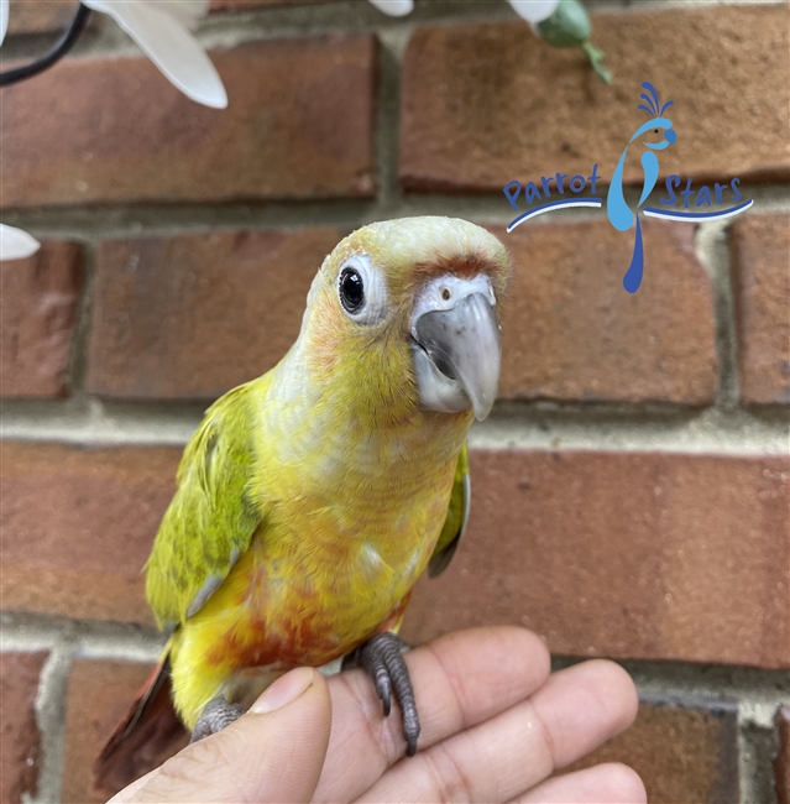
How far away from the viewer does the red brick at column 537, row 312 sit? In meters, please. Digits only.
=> 0.24
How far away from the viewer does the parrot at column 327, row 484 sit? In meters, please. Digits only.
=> 0.20
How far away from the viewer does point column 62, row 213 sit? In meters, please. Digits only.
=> 0.26
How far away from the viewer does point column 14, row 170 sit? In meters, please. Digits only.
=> 0.26
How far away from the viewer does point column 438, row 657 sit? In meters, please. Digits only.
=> 0.23
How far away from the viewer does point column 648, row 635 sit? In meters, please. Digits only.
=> 0.24
